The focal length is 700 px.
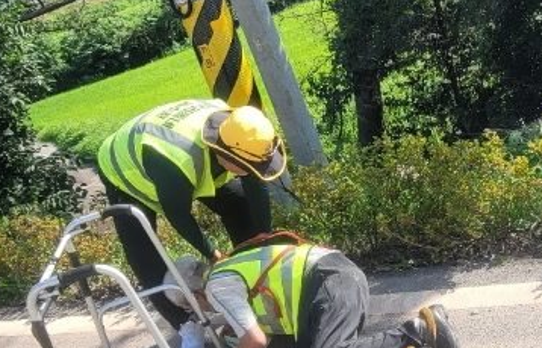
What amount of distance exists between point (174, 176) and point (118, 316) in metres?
1.41

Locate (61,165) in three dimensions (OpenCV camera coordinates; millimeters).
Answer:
(-2183, -90, 7091)

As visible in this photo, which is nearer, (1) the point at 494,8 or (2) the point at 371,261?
(2) the point at 371,261

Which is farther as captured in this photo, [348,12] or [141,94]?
[141,94]

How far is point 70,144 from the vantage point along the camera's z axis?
1283cm

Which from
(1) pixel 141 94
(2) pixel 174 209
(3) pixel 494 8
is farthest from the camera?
(1) pixel 141 94

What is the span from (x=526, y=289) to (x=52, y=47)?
519 cm

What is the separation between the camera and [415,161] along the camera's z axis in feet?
14.6

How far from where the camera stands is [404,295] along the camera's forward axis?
13.0 ft

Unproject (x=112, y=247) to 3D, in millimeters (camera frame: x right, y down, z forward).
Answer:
(-1150, 534, 4976)

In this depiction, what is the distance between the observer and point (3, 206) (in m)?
6.75

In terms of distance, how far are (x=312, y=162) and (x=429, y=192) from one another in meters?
0.99

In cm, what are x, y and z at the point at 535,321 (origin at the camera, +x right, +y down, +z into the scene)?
(124, 70, 348)

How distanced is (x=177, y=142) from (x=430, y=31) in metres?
4.20

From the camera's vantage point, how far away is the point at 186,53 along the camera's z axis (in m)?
23.2

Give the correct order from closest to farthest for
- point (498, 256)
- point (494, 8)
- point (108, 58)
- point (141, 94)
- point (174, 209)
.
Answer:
point (174, 209) → point (498, 256) → point (494, 8) → point (141, 94) → point (108, 58)

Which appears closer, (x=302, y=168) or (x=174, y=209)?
(x=174, y=209)

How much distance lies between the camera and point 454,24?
22.7 feet

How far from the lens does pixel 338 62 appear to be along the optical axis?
7140mm

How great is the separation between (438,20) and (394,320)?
4.01m

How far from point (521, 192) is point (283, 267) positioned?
1.53m

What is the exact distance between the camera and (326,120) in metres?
8.13

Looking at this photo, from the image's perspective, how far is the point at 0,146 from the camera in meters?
6.64
